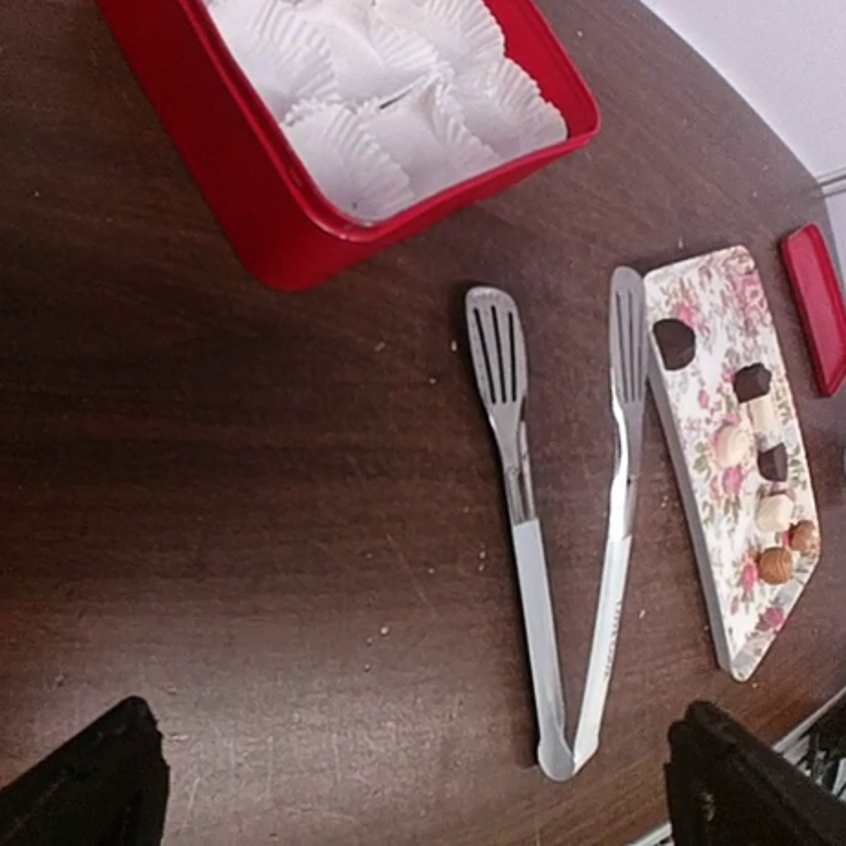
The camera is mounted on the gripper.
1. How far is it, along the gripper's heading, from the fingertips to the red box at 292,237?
13.7 centimeters
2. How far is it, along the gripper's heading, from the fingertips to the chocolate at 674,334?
28.6 centimeters
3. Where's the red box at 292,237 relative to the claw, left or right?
Left
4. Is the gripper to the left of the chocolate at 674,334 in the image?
Yes
